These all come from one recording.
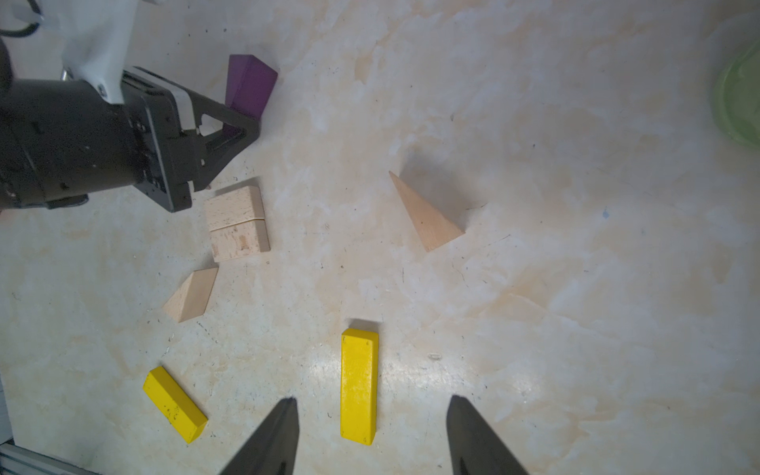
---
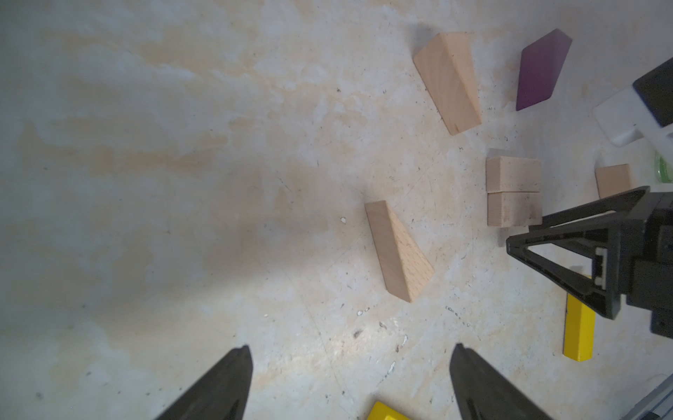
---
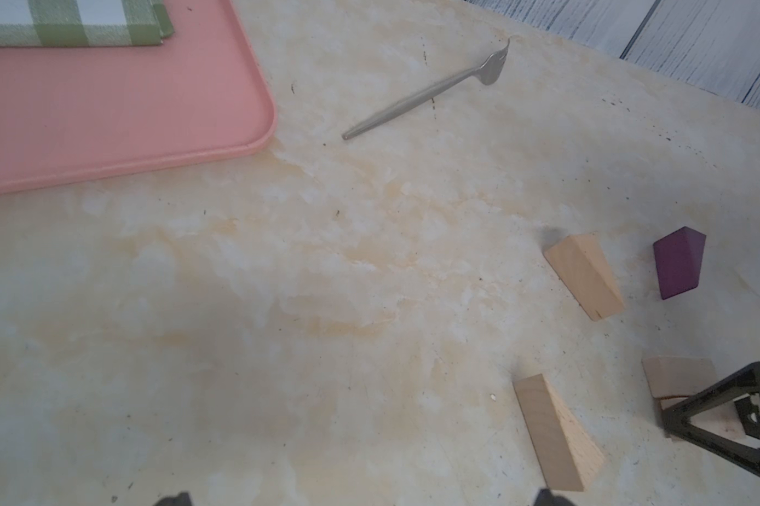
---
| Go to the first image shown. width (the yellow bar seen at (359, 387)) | 3.2 centimeters |
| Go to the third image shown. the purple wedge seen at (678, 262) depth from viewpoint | 31.9 centimeters |
